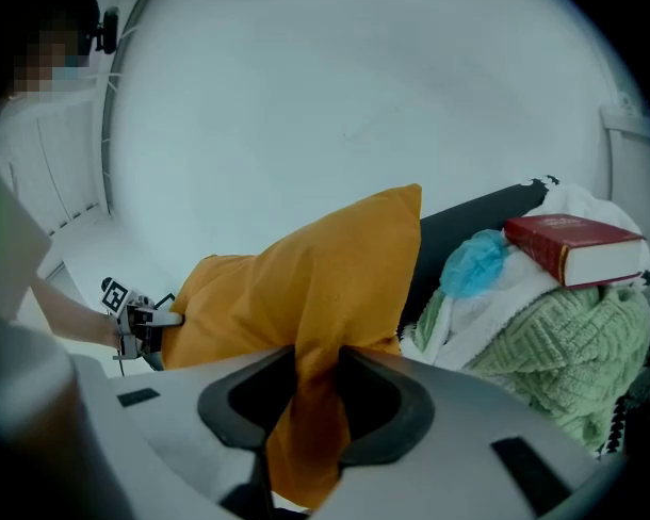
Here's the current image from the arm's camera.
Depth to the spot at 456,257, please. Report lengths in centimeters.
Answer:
28.7 centimeters
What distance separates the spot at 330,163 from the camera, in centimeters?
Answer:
42.4 centimeters
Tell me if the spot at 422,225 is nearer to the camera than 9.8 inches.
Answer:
No
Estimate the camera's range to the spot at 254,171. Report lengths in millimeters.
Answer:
498 millimeters
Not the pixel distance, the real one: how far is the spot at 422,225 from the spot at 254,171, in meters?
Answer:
0.569 meters
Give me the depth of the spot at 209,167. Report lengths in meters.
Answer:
0.536 meters
